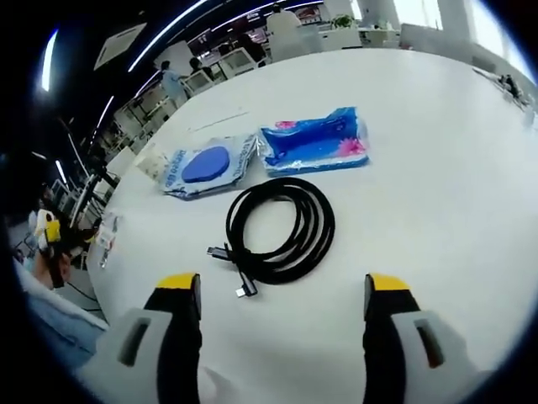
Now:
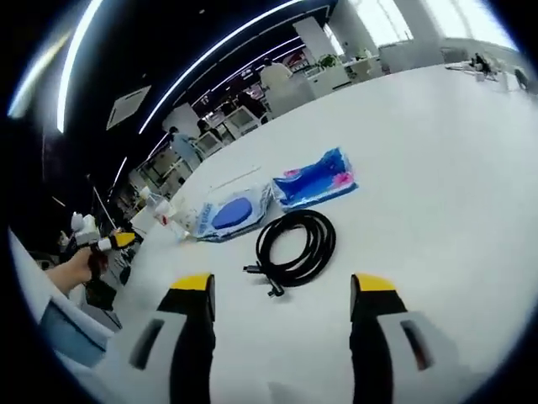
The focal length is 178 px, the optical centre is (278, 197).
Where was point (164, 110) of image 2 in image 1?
[157, 48]
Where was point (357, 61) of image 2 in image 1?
[375, 29]
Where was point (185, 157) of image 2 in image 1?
[172, 96]
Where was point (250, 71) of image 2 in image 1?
[257, 15]
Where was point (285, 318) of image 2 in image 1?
[256, 322]
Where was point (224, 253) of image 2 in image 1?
[190, 215]
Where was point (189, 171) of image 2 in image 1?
[175, 108]
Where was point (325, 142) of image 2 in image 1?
[331, 101]
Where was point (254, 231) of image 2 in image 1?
[227, 194]
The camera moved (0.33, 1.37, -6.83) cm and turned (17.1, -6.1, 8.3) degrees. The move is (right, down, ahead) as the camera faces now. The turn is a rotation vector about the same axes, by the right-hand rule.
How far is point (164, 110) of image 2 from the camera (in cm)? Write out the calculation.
Same point in image 1: (157, 48)
Lens distortion: too large to triangulate
Depth by eye: about 443.9 cm
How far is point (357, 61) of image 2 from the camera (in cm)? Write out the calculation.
Same point in image 1: (375, 29)
Lens distortion: too large to triangulate
Depth by eye: about 222.1 cm
